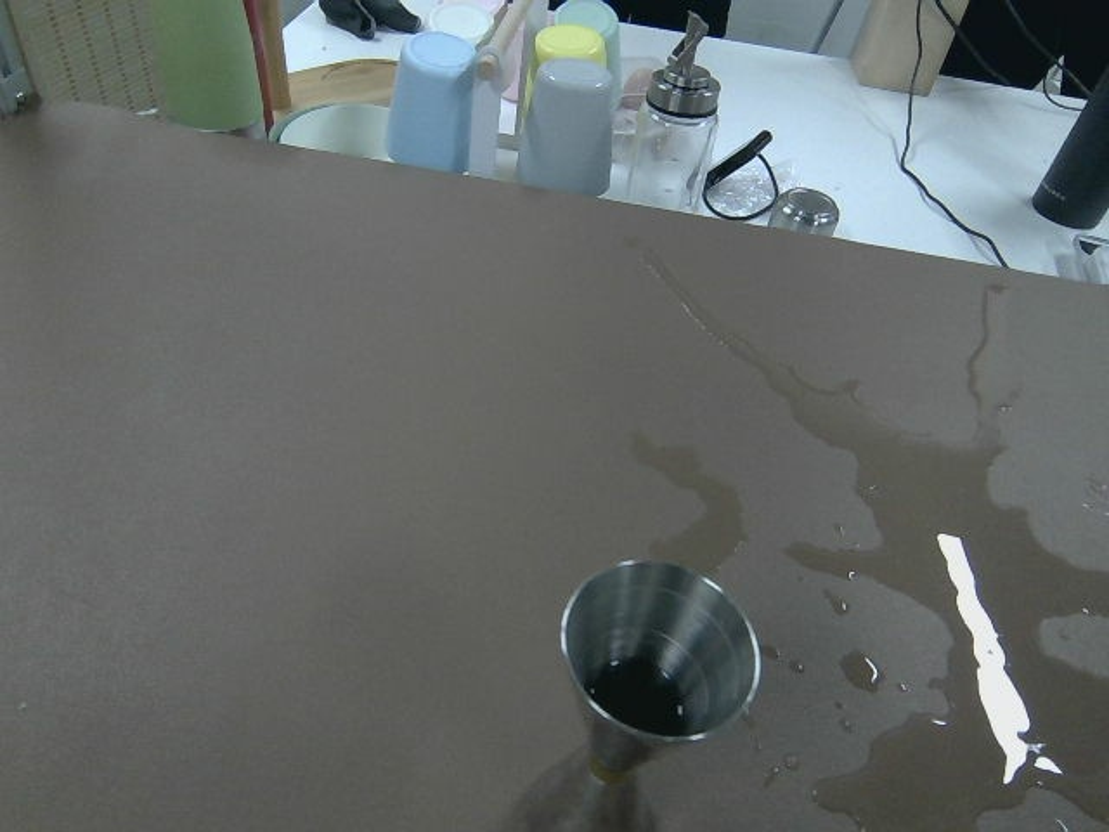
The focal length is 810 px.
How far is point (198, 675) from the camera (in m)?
0.292
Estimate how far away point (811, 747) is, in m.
0.297
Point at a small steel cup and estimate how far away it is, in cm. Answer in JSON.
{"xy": [661, 650], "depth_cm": 21.7}
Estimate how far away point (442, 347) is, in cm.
43.5
